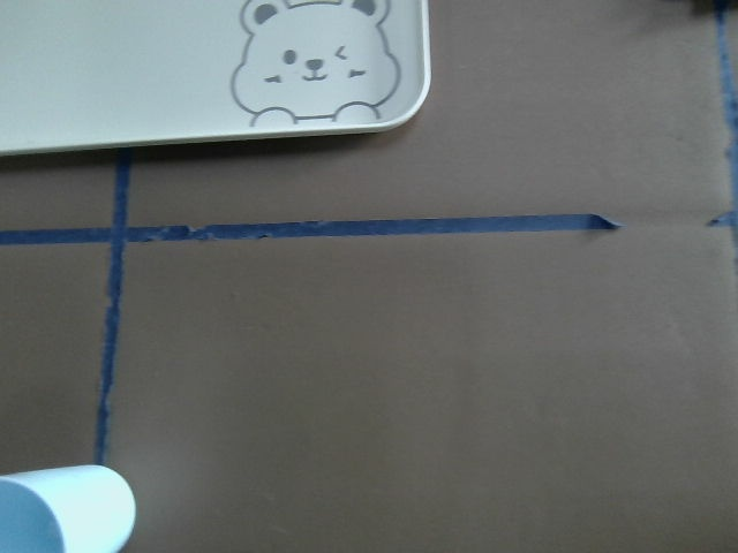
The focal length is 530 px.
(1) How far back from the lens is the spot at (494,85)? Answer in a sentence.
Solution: The spot at (494,85) sits about 13.8 inches away.
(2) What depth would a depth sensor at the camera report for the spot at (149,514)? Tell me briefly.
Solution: Roughly 12.8 inches from the viewpoint.
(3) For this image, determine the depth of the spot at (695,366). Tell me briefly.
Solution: Around 12.5 inches.
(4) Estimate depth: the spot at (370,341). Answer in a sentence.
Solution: It's 13.1 inches away.
